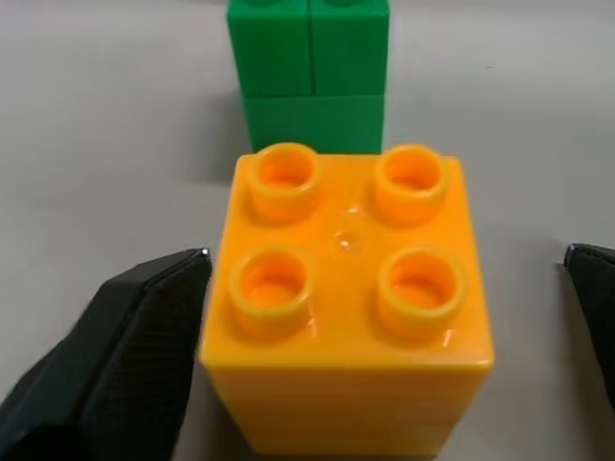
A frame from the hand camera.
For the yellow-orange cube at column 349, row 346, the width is 4 cm.
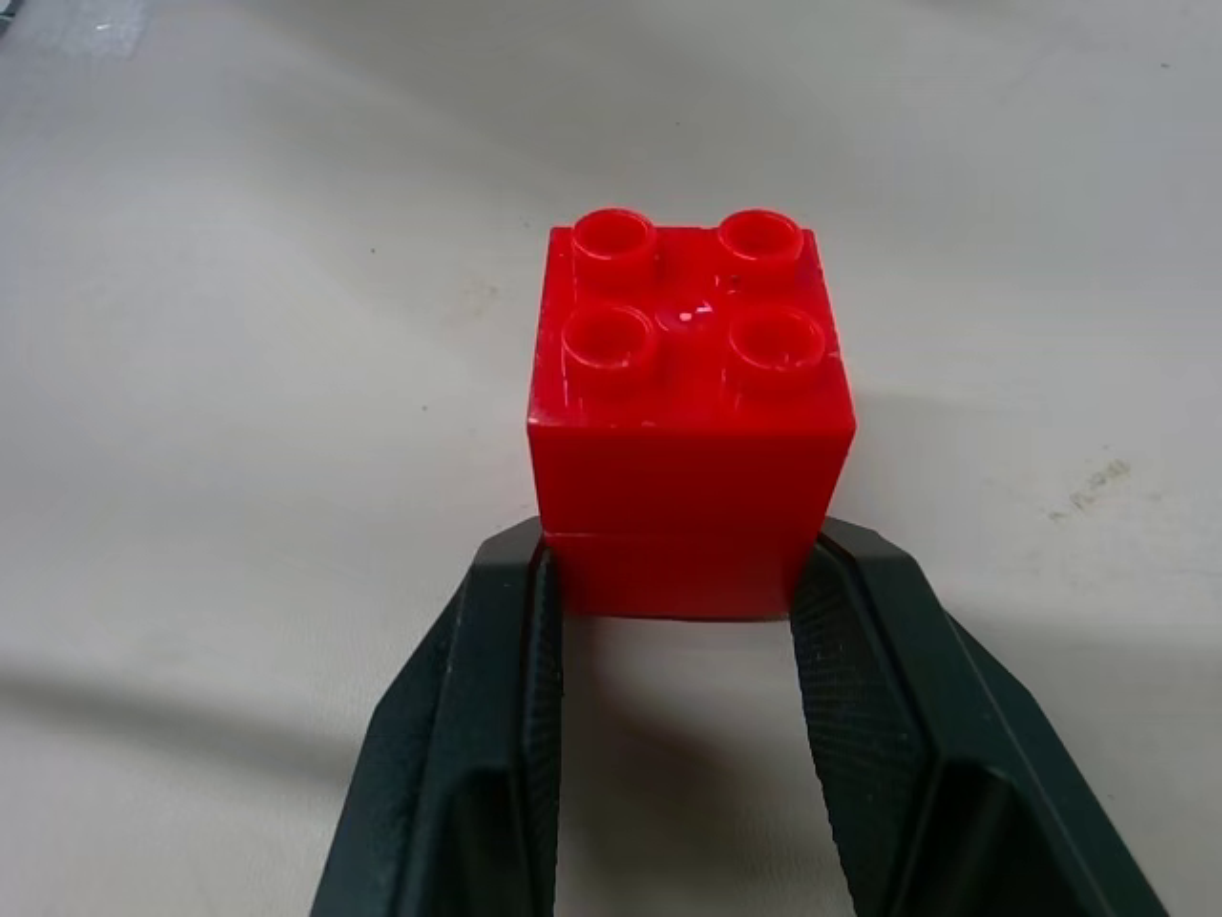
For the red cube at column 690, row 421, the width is 3 cm.
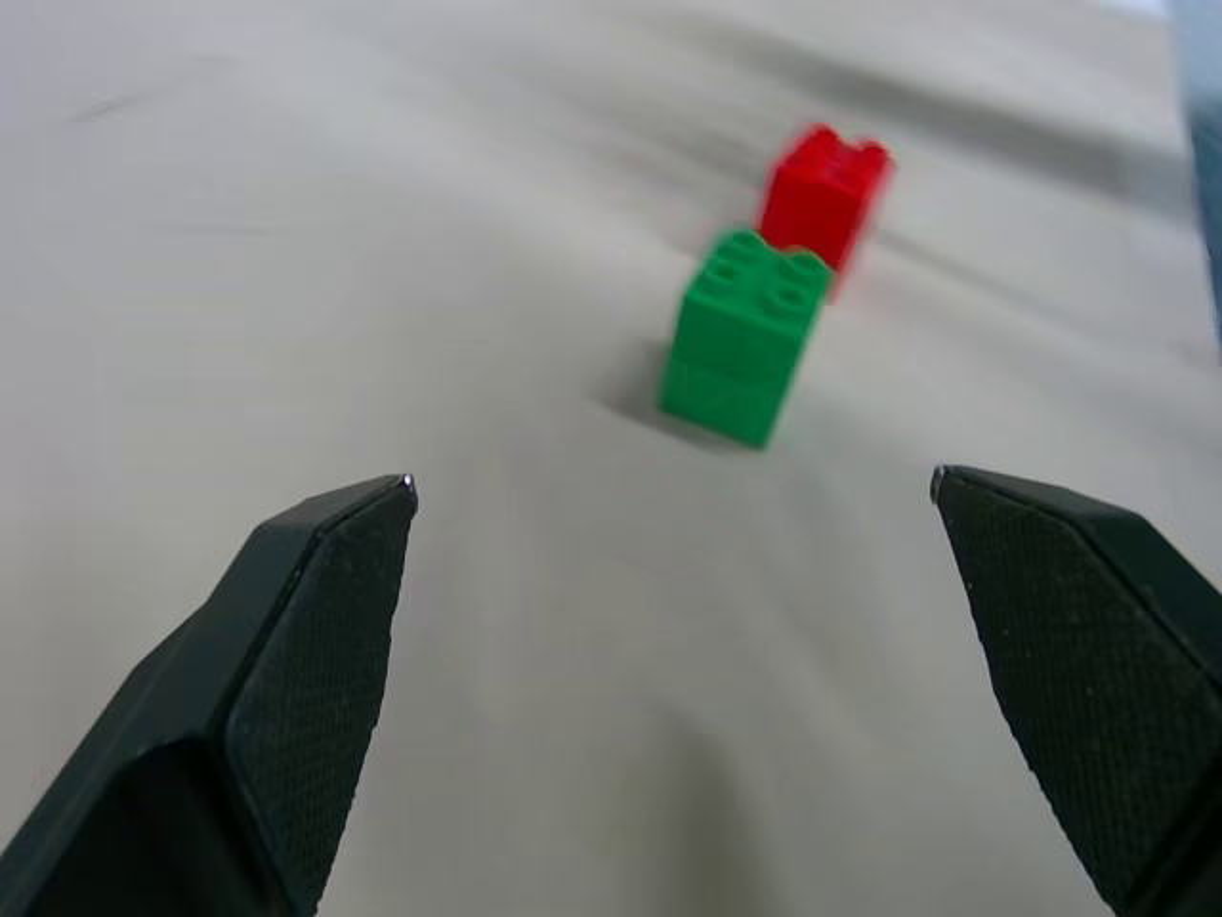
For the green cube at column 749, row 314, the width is 3 cm.
